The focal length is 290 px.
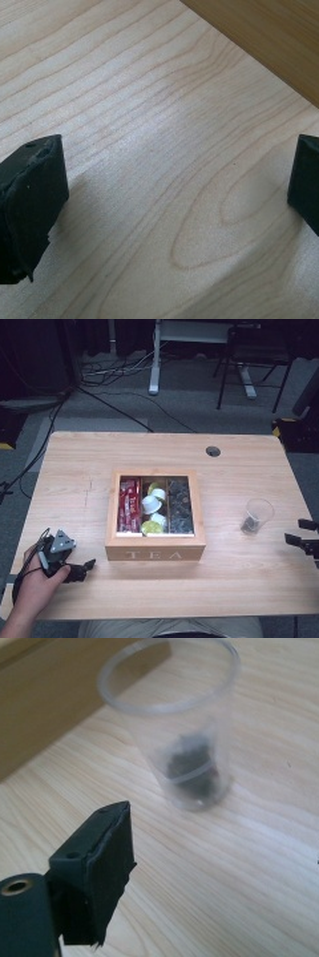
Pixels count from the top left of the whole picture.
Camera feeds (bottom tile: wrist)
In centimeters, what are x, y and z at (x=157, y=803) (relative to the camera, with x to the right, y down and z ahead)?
(-0.1, 0.4, 21.5)

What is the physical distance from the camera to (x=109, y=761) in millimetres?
255

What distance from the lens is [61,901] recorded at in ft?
0.223

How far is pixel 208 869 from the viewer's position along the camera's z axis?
6.90 inches

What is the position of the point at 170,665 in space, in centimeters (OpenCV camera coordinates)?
(0.7, -8.1, 17.8)

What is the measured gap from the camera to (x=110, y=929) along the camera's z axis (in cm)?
17.1

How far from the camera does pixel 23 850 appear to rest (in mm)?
222

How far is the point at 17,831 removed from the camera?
234 millimetres

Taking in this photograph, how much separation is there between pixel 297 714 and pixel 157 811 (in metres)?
0.145

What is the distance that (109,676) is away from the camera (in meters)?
0.152

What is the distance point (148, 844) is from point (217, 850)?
47 mm

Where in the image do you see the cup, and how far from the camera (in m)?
[178,723], 0.139 m

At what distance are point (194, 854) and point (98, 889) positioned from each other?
0.388 ft

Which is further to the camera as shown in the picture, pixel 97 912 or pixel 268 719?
pixel 268 719

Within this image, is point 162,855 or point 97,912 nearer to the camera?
point 97,912

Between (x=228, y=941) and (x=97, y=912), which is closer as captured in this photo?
(x=97, y=912)

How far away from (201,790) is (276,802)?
5.4cm

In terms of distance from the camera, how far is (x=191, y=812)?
7.98 inches
